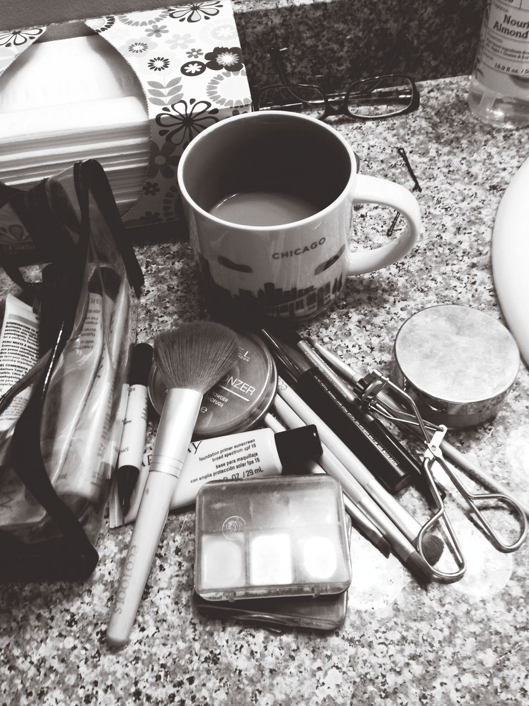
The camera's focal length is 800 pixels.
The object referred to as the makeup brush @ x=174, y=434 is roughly seven inches long.
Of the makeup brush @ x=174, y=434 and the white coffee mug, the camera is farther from the white coffee mug.
